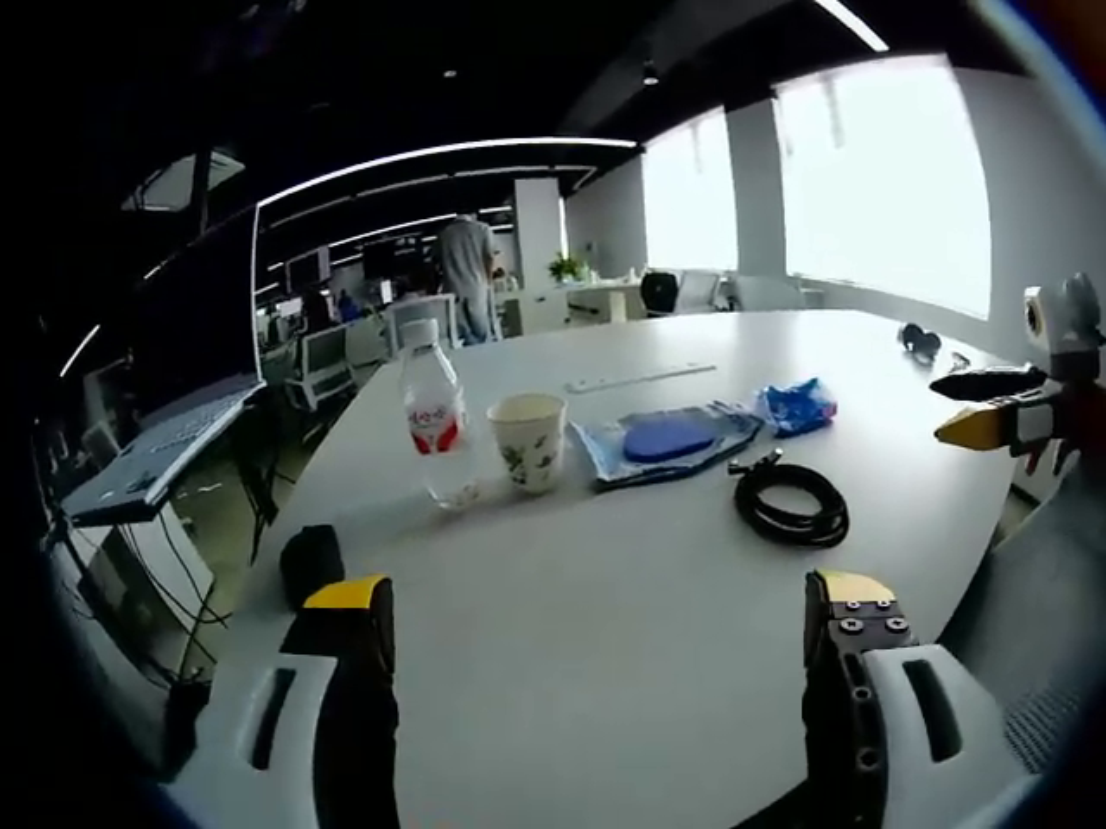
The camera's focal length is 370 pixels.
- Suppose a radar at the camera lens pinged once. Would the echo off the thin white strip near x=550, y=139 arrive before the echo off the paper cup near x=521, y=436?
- no
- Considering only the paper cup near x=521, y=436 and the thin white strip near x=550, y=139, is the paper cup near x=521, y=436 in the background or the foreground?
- the foreground
